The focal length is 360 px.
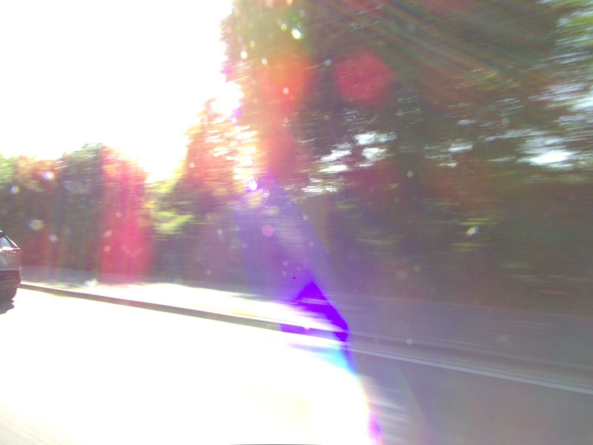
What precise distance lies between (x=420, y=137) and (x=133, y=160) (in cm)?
1145

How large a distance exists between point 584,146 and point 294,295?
796 cm

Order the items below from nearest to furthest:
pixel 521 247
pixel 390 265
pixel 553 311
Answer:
pixel 553 311, pixel 521 247, pixel 390 265

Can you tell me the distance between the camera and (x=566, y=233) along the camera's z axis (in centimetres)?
672

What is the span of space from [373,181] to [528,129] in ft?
10.1

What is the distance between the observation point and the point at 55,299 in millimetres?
8233

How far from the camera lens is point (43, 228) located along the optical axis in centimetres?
1437

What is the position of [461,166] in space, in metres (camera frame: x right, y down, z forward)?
(3.43, -1.12, 7.86)

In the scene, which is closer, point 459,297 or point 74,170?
point 459,297

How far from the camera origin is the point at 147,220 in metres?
11.8

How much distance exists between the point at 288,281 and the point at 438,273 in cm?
375

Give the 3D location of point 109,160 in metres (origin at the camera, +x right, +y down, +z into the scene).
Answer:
(-7.58, -2.44, 14.31)

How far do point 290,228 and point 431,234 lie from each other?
4.06m

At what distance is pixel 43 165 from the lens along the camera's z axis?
14388 millimetres

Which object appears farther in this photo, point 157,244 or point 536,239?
point 157,244

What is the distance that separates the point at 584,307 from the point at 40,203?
18.5m

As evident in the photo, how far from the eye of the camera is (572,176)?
10584 mm

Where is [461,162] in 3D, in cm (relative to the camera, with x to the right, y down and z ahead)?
(334, -117, 765)

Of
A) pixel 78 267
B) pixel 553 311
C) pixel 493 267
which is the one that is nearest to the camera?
pixel 553 311

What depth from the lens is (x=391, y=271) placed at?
10393 mm

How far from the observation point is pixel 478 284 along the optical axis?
7665 mm

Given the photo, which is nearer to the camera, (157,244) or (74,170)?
(157,244)

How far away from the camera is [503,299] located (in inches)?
279
